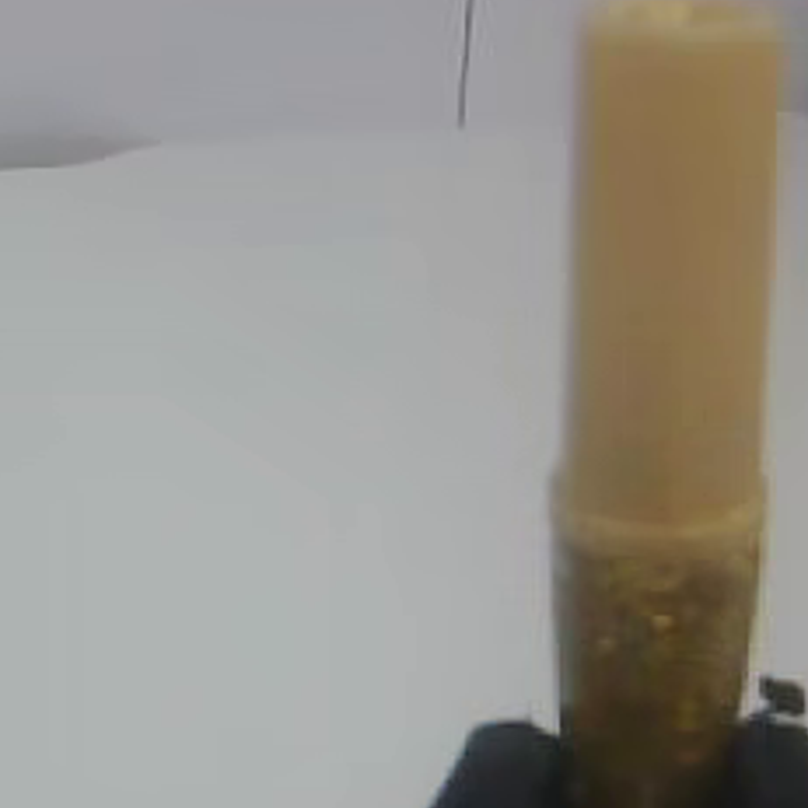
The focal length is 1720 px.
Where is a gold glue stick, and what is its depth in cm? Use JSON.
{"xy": [669, 484], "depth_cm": 10.7}
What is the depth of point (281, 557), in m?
0.543
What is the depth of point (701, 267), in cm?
10.4
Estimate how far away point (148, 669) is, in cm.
48.5
